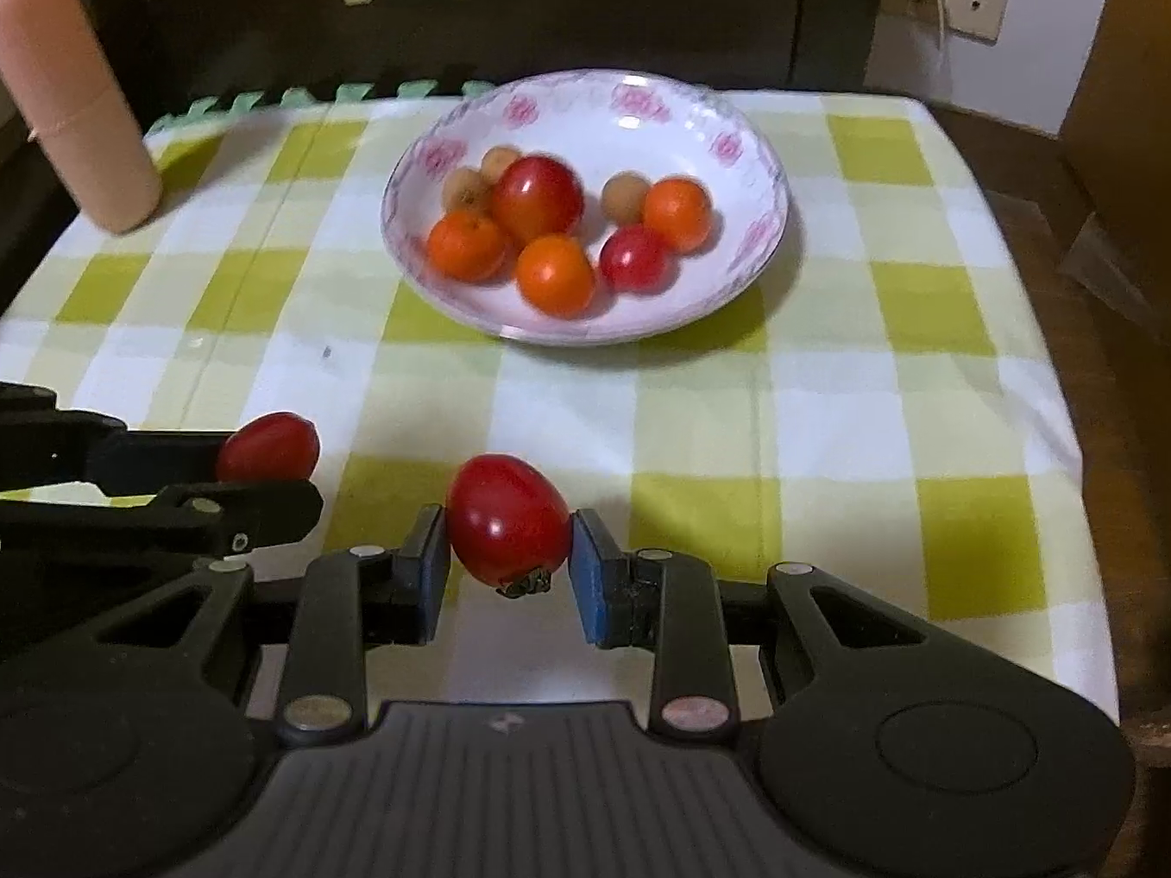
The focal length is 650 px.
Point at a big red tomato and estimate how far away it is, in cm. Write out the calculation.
Position in the image: (540, 196)
Edge pixels: (506, 231), (569, 167)
Span in pixels = sqrt((569 - 506)**2 + (231 - 167)**2) = 90 px
True span ~ 3.9 cm
Distance = focal length * true span / span in pixels = 650 * 3.9 / 90 = 28.2 cm
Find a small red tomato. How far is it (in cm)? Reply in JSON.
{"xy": [276, 445], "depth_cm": 17.9}
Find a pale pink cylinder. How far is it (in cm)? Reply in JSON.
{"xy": [32, 21], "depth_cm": 23.0}
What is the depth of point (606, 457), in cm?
23.9
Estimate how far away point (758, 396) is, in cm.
24.3
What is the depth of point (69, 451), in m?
0.147
